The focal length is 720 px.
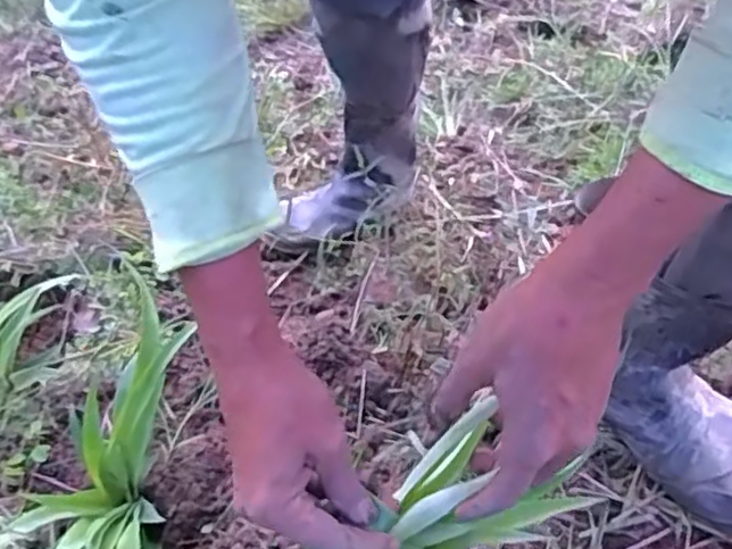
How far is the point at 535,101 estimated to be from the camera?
1.282 meters

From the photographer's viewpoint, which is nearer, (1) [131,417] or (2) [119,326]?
(1) [131,417]

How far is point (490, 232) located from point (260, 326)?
0.705 meters

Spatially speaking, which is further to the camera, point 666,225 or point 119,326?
point 119,326

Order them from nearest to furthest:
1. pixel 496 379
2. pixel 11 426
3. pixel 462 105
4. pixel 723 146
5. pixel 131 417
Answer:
pixel 723 146
pixel 496 379
pixel 131 417
pixel 11 426
pixel 462 105

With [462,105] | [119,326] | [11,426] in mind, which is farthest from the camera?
[462,105]

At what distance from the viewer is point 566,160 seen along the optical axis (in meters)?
1.138

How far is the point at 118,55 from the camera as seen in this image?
35.8 centimetres

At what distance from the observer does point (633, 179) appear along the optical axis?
1.137 ft

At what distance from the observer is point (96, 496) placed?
72.9cm

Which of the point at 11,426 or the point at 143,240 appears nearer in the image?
the point at 11,426

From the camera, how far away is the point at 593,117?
1.180 metres

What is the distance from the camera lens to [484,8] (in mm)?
1744

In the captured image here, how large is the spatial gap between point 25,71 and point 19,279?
1.081 m

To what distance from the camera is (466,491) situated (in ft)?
1.393

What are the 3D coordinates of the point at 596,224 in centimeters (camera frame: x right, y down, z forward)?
(11.3, -2.4, 35.7)

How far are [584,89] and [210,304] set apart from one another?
1.019 metres

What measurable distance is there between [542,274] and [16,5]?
2525 mm

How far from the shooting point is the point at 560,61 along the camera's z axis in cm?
140.0

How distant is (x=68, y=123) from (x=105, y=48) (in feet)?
4.408

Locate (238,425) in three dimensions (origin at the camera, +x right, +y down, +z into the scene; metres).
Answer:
(-0.073, 0.086, 0.403)

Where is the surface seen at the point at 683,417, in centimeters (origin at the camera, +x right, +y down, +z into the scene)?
(29.0, 13.2, 65.2)

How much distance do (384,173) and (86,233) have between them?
437mm
